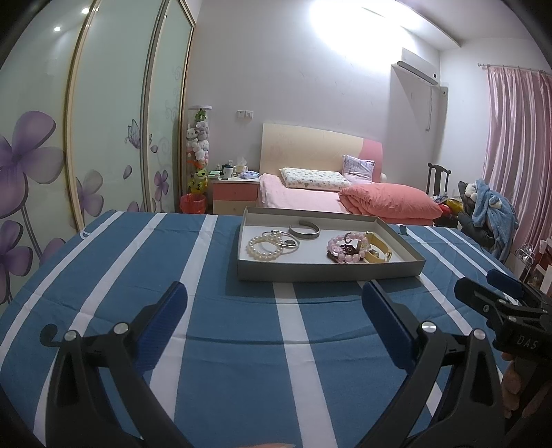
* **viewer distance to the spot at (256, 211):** 46.1cm
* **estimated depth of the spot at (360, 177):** 220.4cm
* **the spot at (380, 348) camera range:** 18.9cm
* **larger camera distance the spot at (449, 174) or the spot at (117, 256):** the spot at (449, 174)
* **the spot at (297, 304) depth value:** 25.4cm
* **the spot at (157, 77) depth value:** 114.5cm
